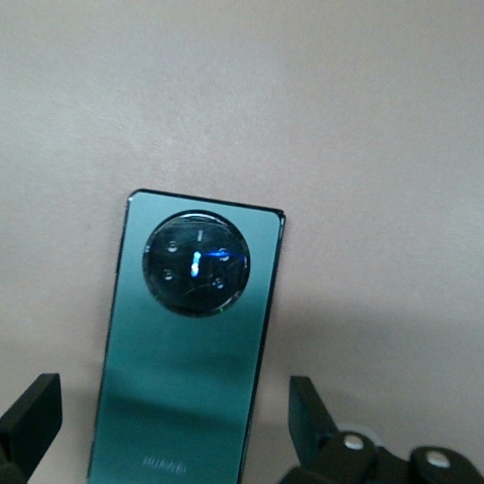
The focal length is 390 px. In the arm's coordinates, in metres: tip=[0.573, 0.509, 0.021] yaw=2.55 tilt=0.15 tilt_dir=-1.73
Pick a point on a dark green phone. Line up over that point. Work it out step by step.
Dark green phone: at (187, 354)
Going straight down, the gripper lands at: (181, 377)
Gap right in the picture ~ 0.003 m
Gap up in the picture ~ 0.010 m
Picture right, in the arm's axes = (cos(yaw), sin(yaw)) = (cos(2.55), sin(2.55)) = (-0.830, 0.558)
Picture up, in the arm's axes = (-sin(yaw), cos(yaw)) = (-0.558, -0.830)
Move = gap right * picture right + gap up * picture up = 0.003 * (-0.830, 0.558) + 0.010 * (-0.558, -0.830) = (-0.008, -0.007) m
Goal = tip + move = (0.573, 0.509) + (-0.008, -0.007) = (0.565, 0.502) m
Distance to move = sqrt((-0.008)**2 + (-0.007)**2) = 0.011 m
Lined up before moving (within 0.02 m)? 0.011 < 0.02, so yes
